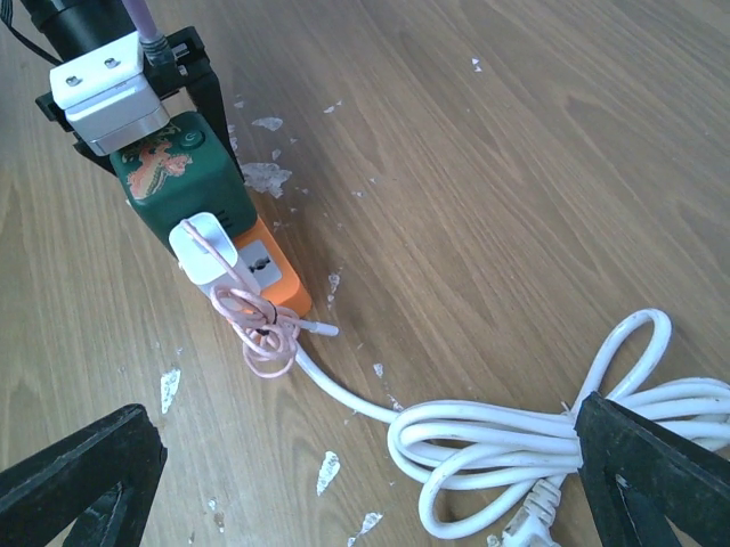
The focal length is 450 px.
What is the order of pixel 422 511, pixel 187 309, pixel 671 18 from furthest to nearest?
pixel 671 18 > pixel 187 309 > pixel 422 511

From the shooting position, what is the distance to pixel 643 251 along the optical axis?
0.268m

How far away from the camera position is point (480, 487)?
218 millimetres

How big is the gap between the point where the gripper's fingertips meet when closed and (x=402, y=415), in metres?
0.139

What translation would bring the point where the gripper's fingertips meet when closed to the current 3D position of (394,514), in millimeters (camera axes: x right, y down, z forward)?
(14, 92, 135)

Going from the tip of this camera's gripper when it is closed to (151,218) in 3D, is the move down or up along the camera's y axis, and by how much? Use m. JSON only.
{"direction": "up", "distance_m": 0.062}

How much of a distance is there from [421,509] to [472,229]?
0.170 m

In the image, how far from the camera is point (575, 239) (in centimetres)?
27.8

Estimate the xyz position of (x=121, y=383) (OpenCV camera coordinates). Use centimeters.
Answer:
(-16.1, 7.1, 29.1)

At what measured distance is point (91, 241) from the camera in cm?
34.8

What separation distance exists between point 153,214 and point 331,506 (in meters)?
0.179

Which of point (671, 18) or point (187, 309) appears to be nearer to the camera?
point (187, 309)

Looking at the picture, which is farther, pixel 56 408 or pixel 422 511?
pixel 56 408

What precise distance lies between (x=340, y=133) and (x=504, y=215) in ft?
0.473

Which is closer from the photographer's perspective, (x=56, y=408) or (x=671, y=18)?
(x=56, y=408)

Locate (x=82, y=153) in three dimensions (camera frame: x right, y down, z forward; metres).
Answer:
(-0.161, -0.069, 0.250)

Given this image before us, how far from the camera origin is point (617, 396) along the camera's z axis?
223 millimetres

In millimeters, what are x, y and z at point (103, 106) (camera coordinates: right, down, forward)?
(-123, -79, 205)

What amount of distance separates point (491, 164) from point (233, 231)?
18.1cm

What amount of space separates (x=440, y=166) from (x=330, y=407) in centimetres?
18.2

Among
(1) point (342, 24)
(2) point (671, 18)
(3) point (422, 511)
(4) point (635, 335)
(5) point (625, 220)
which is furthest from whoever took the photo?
(1) point (342, 24)

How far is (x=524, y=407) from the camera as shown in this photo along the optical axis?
0.795 ft

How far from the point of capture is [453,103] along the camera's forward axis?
344 millimetres

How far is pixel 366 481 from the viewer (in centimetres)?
24.0

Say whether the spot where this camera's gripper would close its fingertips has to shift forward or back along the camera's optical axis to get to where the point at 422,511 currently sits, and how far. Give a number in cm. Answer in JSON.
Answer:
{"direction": "forward", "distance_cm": 11.9}

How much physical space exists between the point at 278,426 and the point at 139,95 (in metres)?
0.190

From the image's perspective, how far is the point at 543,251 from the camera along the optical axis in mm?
279
